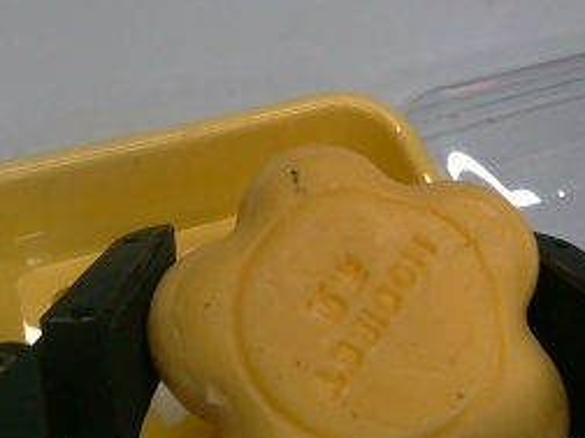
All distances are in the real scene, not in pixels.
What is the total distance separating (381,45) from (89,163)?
132 millimetres

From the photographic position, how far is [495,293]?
0.06 metres

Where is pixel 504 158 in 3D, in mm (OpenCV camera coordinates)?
(77, -22, 183)

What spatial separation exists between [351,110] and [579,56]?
136mm

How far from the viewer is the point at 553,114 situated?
19.7 centimetres

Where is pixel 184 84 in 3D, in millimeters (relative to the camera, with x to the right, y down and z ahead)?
(-39, -49, 183)

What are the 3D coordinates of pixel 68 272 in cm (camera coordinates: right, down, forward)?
(-6.1, 1.5, 13.6)

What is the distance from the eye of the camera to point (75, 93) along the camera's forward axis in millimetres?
176

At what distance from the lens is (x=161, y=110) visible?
176 mm

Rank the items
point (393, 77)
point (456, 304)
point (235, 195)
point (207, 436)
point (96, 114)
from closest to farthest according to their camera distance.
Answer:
point (456, 304) → point (207, 436) → point (235, 195) → point (96, 114) → point (393, 77)

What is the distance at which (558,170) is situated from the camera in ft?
0.60

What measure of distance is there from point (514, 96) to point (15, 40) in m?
0.19

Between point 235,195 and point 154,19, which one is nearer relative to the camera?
point 235,195

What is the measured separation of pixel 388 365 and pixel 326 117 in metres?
0.09

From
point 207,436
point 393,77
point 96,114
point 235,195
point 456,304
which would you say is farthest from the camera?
point 393,77

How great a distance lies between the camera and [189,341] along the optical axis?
0.06 metres

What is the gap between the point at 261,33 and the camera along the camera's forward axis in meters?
0.20

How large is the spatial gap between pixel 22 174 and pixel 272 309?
88 mm

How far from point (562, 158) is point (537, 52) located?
0.06 metres

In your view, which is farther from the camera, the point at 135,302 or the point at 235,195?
the point at 235,195

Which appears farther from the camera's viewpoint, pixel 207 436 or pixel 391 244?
pixel 207 436

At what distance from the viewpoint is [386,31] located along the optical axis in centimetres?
20.9

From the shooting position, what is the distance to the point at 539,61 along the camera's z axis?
21.0 centimetres
